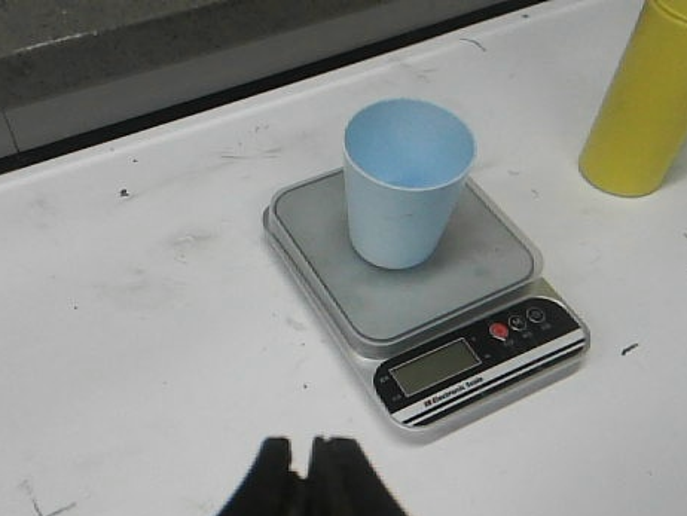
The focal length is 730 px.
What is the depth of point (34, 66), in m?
0.501
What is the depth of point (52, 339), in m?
0.471
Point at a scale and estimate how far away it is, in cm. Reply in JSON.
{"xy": [446, 338], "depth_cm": 45.2}
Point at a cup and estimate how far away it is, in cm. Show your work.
Pixel: (408, 147)
Opposite edges: (409, 100), (409, 266)
Size in the image = 266 − 100 = 166 px
Physical size ≈ 9.9 cm
Depth = focal length × physical size / size in the image = 730 × 9.9 / 166 = 43.5 cm
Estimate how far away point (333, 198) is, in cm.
49.8
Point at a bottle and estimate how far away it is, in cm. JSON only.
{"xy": [681, 43], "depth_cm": 45.5}
